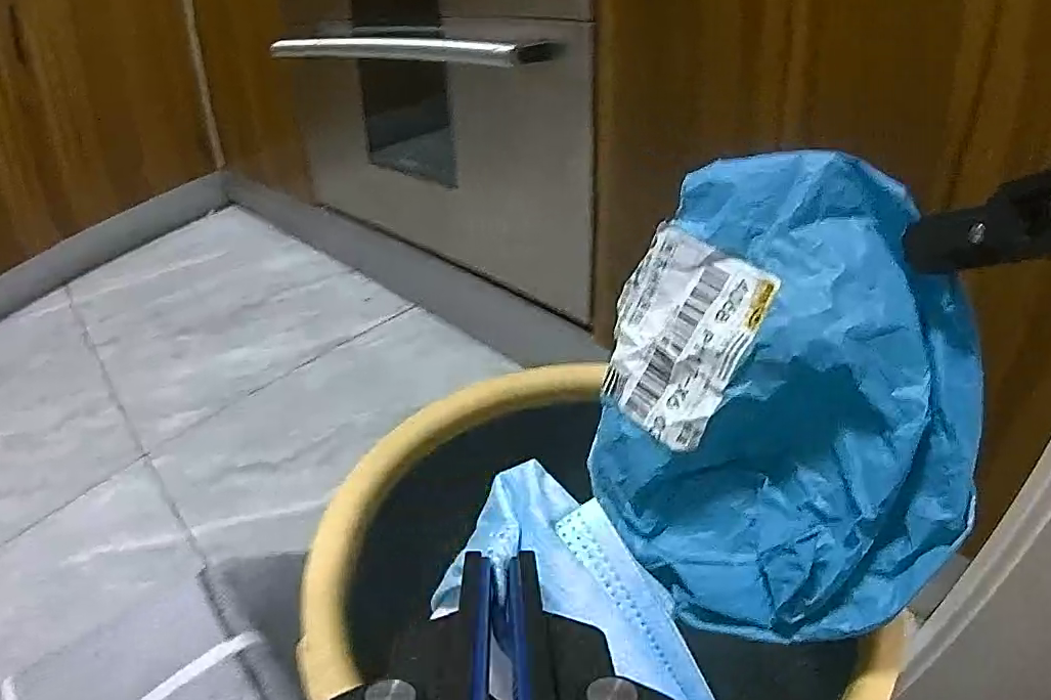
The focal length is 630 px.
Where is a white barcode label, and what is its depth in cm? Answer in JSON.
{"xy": [689, 340], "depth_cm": 21.9}
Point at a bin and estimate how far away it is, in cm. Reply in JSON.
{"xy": [336, 528], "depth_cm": 27.2}
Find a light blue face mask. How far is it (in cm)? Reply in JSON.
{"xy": [583, 569], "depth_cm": 12.6}
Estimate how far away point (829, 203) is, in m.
0.192
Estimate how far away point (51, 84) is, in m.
0.900
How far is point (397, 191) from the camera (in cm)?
79.6
